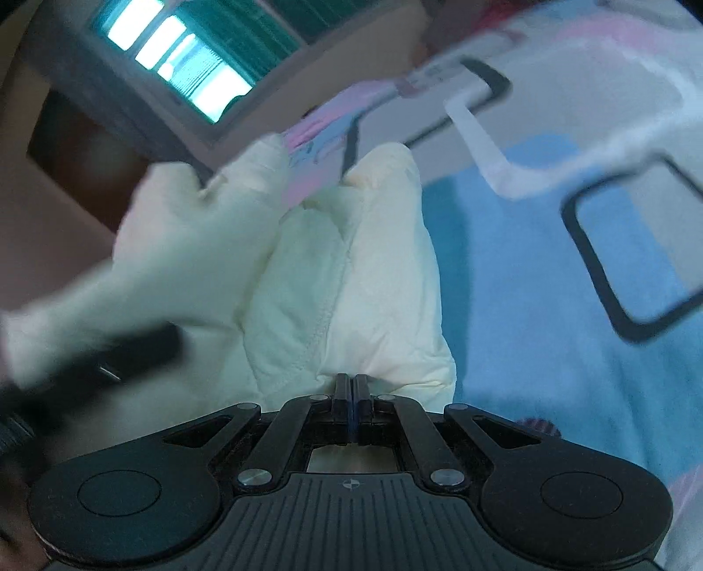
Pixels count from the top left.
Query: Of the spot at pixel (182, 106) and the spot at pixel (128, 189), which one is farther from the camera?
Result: The spot at pixel (128, 189) is farther.
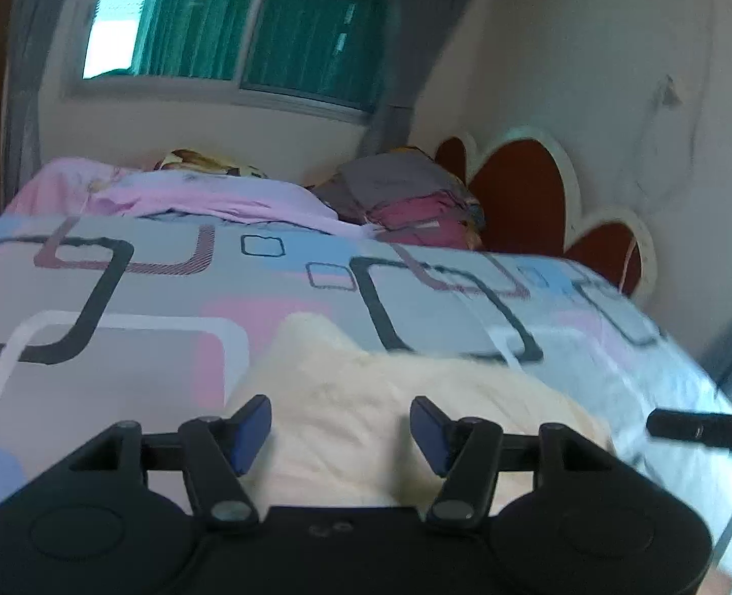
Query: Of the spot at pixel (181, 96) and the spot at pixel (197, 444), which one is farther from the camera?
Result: The spot at pixel (181, 96) is farther.
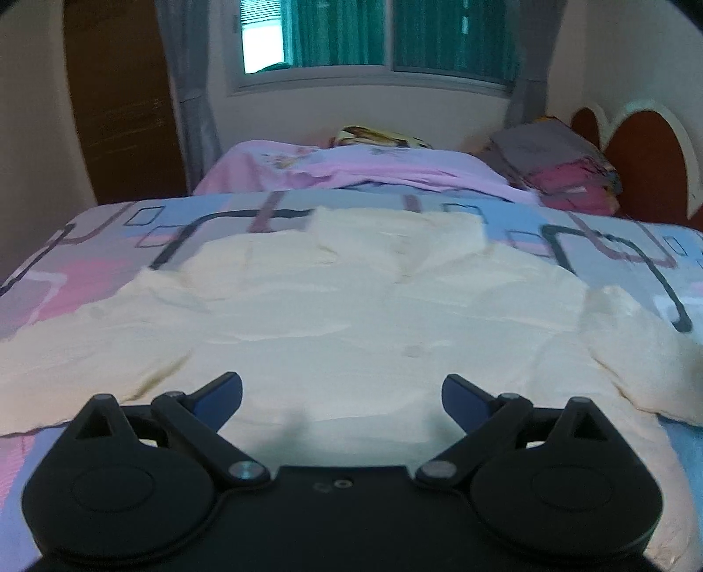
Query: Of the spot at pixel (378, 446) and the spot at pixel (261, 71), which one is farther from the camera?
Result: The spot at pixel (261, 71) is farther.
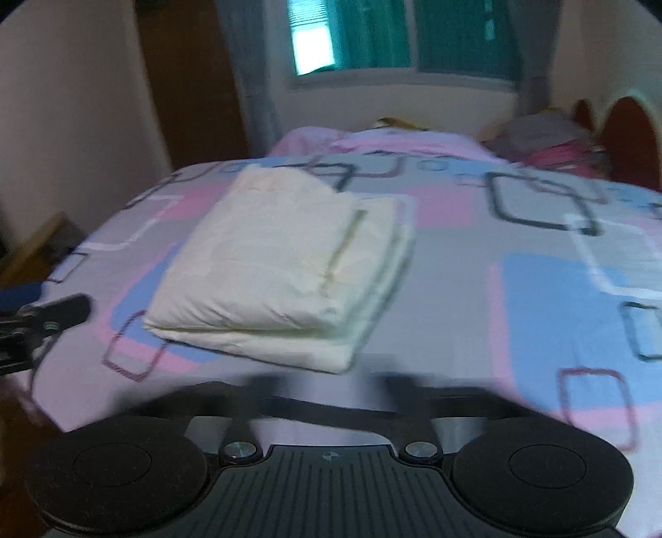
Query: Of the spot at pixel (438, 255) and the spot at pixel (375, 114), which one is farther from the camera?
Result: The spot at pixel (375, 114) is farther.
